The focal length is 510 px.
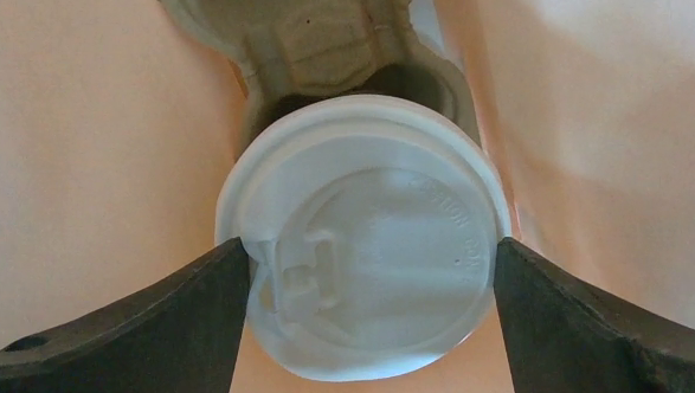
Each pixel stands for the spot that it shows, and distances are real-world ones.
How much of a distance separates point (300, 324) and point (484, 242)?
5.7cm

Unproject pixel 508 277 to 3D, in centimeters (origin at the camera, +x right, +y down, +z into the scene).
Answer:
(4.1, 2.0, 12.8)

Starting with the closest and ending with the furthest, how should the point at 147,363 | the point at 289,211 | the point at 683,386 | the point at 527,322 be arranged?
1. the point at 683,386
2. the point at 147,363
3. the point at 527,322
4. the point at 289,211

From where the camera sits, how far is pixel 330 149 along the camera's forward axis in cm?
13.2

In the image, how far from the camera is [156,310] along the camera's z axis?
0.303 ft

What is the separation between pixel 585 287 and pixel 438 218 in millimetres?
47

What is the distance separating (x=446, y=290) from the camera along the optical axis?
0.145m

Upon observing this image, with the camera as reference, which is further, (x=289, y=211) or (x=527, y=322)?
(x=289, y=211)

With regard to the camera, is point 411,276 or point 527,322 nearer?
point 527,322

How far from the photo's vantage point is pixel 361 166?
0.442 feet

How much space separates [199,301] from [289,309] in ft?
0.133

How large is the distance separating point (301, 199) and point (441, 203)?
1.49 inches

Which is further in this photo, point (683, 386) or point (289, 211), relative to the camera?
point (289, 211)

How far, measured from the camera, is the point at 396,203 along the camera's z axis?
0.139 meters

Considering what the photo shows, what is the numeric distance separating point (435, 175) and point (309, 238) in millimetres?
38

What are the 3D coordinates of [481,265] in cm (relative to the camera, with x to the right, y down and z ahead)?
(3.8, 1.9, 14.3)

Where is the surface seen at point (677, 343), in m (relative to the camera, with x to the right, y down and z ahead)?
(0.046, 0.021, 0.069)

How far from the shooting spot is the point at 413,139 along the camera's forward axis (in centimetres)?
13.3

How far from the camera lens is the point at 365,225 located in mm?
141

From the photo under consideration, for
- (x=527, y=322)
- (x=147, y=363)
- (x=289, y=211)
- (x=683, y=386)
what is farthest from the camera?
(x=289, y=211)

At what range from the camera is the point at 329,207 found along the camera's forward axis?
13.9 cm

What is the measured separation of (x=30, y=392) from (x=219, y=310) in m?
0.064

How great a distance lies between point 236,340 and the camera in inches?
5.28
